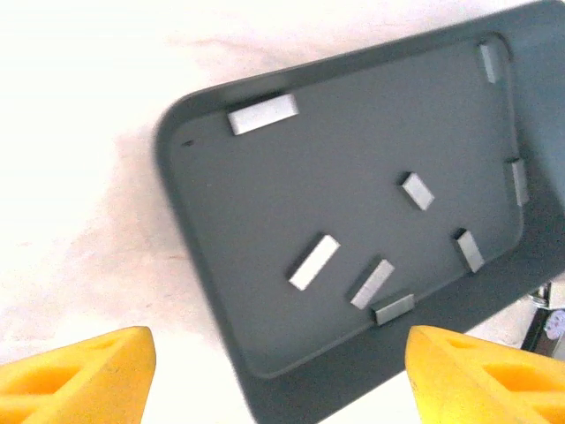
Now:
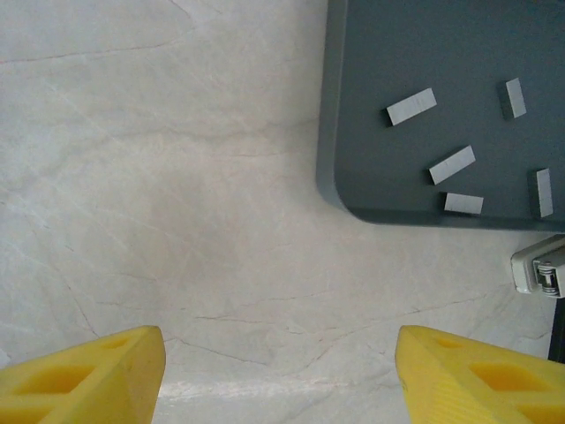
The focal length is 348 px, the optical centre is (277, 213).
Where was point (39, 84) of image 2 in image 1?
out of view
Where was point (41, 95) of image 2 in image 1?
out of view
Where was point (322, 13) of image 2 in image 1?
out of view
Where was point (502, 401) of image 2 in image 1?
on the gripper
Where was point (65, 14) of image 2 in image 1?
out of view
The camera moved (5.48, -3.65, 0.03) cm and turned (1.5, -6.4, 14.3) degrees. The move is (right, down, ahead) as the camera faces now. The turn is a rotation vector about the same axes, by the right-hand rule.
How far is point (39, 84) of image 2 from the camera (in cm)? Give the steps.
Same point in image 1: out of view, so can't triangulate
Depth by eye ≈ 17.4 cm
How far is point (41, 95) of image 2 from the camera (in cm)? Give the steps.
Same point in image 1: out of view, so can't triangulate
Depth by eye ≈ 17.4 cm
